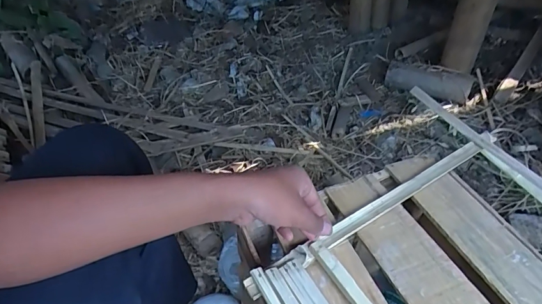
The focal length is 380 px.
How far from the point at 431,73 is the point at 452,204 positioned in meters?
0.709

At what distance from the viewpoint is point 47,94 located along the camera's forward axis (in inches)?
45.30

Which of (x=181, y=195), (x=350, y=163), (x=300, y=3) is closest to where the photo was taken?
(x=181, y=195)

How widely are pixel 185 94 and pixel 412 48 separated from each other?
30.56 inches

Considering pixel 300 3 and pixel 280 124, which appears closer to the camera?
pixel 280 124

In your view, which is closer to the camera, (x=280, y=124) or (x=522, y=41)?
(x=280, y=124)

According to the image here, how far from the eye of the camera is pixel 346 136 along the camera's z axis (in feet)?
3.750

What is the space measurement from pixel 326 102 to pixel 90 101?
72.2 cm

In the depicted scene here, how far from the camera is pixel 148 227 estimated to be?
37.2 centimetres

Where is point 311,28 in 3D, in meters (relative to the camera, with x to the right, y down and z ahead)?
(0.169, -0.515, 1.598)

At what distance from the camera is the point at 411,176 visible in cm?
62.2

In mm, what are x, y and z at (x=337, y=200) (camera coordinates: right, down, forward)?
(101, 75, 585)

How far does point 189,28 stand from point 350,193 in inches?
45.37

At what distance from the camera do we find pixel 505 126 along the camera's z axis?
112.0 centimetres

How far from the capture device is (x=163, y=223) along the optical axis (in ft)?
1.229

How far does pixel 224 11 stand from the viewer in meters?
1.659

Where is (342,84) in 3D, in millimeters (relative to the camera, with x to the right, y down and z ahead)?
(244, -229, 1301)

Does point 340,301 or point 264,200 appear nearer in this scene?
point 264,200

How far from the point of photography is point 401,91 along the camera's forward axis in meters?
1.251

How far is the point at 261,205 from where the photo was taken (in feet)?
1.297

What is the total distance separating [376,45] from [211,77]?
2.041 feet

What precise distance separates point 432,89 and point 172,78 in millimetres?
860

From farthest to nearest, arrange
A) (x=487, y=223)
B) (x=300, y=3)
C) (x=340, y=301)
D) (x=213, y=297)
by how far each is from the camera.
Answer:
1. (x=300, y=3)
2. (x=213, y=297)
3. (x=487, y=223)
4. (x=340, y=301)
